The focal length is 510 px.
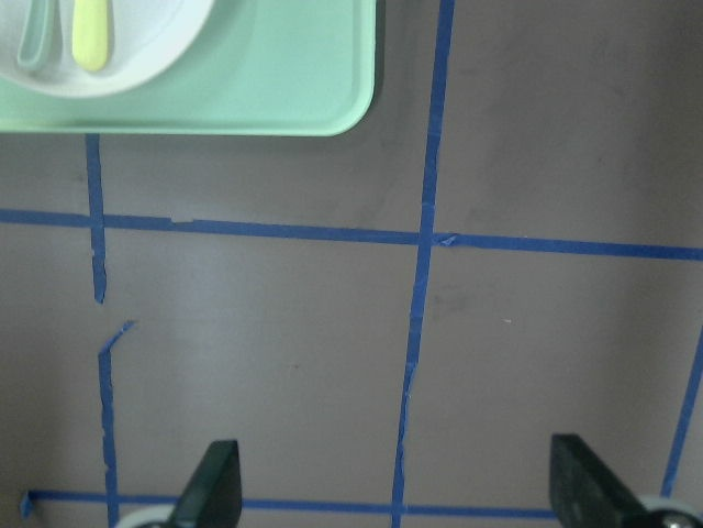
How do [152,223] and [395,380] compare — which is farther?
[395,380]

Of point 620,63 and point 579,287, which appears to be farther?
point 579,287

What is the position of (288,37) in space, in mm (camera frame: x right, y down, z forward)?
(-44, -154, 345)

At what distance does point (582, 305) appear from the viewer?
39.9 cm

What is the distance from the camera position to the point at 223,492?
0.129 m

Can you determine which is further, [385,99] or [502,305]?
[502,305]

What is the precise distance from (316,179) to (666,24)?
0.265 meters

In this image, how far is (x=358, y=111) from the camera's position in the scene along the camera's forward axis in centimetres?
34.5

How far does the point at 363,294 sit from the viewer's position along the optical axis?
0.392 m

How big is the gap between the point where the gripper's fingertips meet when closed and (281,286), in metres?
0.241

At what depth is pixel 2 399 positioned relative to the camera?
0.405 m

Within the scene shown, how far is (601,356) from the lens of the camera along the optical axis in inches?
16.18

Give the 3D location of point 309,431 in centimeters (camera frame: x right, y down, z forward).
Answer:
(-3.6, 13.6, 42.0)

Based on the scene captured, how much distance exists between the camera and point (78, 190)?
36.7 centimetres

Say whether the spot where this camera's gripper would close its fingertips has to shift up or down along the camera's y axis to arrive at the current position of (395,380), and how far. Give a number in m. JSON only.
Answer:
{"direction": "down", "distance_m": 0.034}

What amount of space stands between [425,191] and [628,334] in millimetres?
202

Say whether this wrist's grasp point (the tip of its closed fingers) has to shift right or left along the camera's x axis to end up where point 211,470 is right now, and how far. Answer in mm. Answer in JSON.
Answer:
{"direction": "left", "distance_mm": 48}

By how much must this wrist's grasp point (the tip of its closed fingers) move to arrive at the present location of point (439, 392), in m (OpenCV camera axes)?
(0.058, 0.045, 0.254)

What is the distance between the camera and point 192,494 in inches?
4.56

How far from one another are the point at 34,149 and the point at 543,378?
0.421 m

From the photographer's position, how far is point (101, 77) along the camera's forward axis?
34.7cm

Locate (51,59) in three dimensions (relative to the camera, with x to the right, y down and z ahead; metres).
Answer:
(-0.204, -0.139, 0.343)

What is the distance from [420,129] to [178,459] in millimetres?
327

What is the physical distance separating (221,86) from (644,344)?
379 mm

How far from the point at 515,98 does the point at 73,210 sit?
0.328 meters
